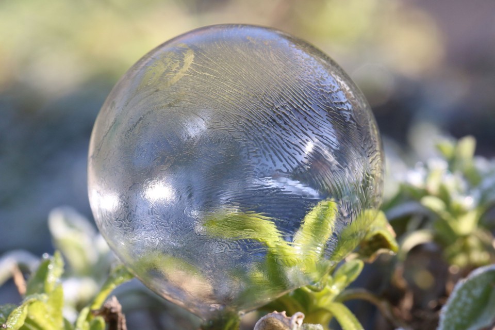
What's the grasp width for the transparent sphere at [232, 167]? In millimeters, please.
43 millimetres.
